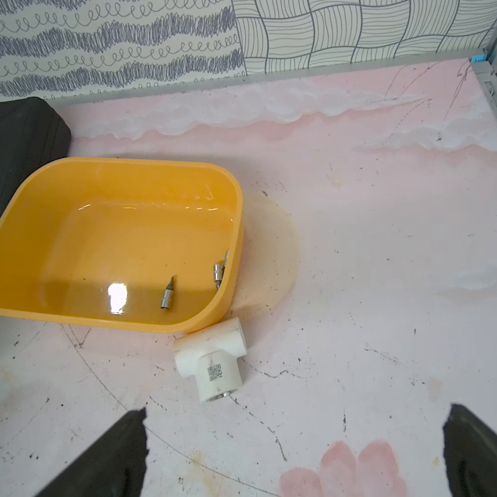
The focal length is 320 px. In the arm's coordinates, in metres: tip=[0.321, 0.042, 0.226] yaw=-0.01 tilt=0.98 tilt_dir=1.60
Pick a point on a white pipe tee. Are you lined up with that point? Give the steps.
White pipe tee: at (214, 358)
Where the gripper would land if it went straight down: (305, 431)
Gap right in the picture ≈ -0.078 m
Gap up in the picture ≈ 0.050 m
Picture right, in the arm's axes = (cos(yaw), sin(yaw)) = (cos(-0.01), sin(-0.01)) = (1.000, -0.010)
Picture up, in the arm's axes = (-sin(yaw), cos(yaw)) = (0.010, 1.000)
Move = gap right · picture right + gap up · picture up = -0.078 · (1.000, -0.010) + 0.050 · (0.010, 1.000) = (-0.077, 0.051) m
Target = tip + move = (0.321, 0.042) + (-0.077, 0.051) = (0.244, 0.093) m
Length of the move = √((-0.077)² + 0.051²) = 0.092 m
Lined up (within 0.02 m)? 0.092 ≥ 0.02, so no
